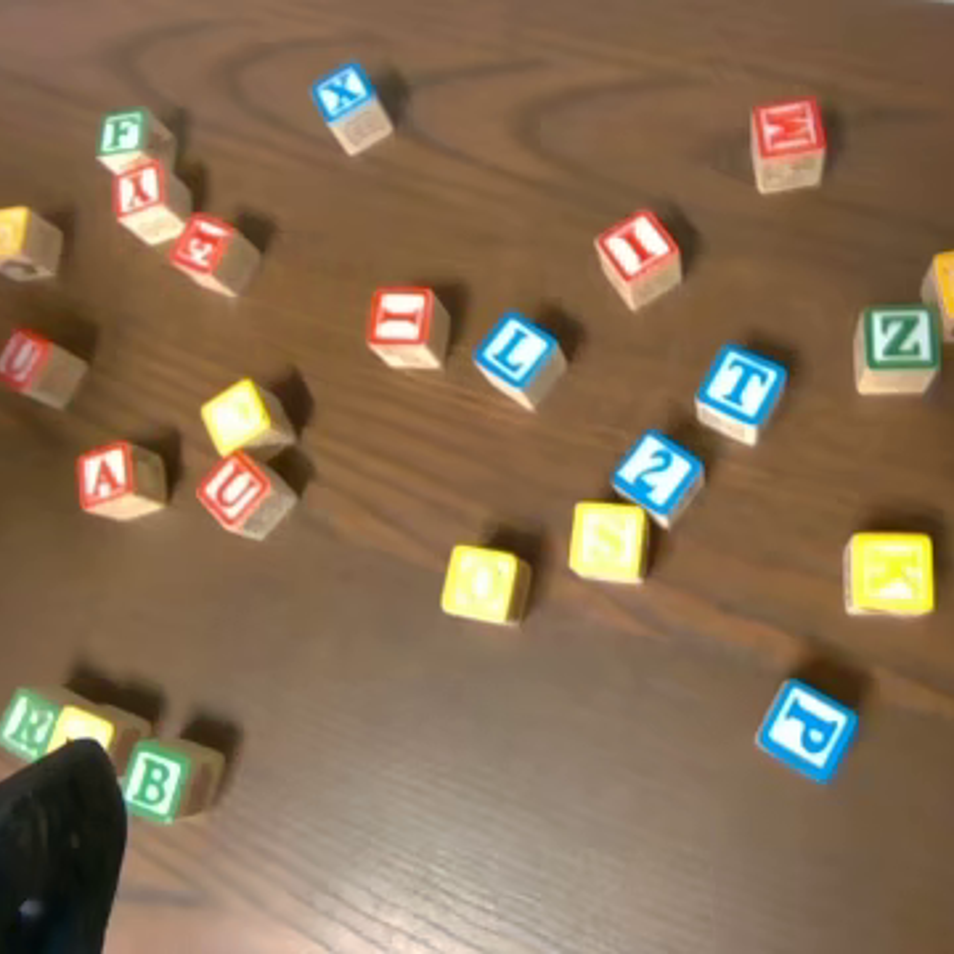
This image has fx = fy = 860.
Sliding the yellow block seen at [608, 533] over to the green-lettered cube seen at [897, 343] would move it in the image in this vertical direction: up.
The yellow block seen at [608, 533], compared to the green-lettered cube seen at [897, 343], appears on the left side in the image.
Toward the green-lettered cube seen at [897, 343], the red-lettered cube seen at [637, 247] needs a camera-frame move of 105 millimeters right, 50 millimeters down and 38 millimeters back.
